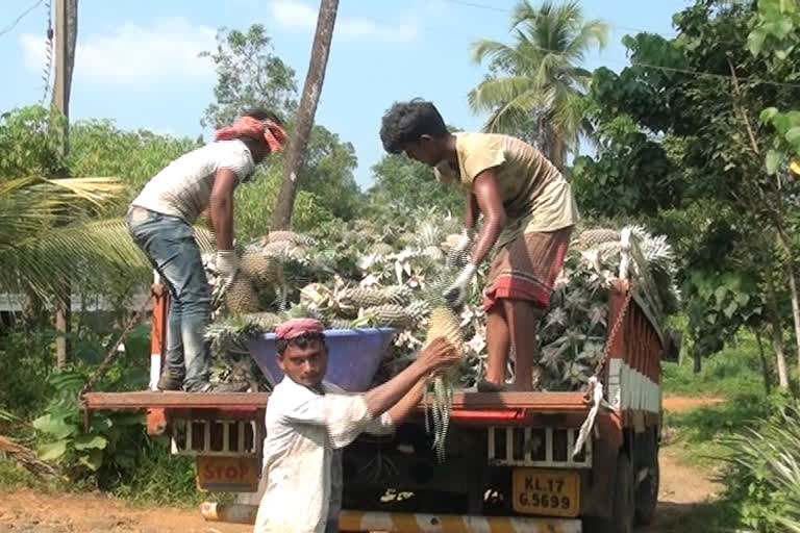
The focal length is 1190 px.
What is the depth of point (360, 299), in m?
5.586
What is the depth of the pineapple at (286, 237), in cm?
659.0
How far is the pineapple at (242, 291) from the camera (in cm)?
568.0
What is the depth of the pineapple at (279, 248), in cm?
623.0
